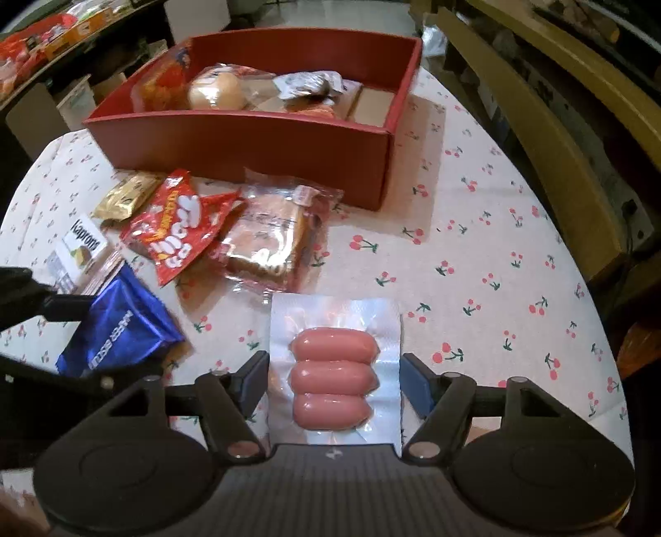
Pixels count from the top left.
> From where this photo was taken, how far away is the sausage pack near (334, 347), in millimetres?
around 142mm
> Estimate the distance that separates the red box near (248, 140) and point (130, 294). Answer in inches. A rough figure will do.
around 5in
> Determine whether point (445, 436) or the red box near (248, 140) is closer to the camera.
point (445, 436)
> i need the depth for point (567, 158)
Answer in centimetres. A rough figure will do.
around 20cm
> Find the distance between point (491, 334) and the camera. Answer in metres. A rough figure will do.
around 0.17m
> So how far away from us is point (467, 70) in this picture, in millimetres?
around 562mm
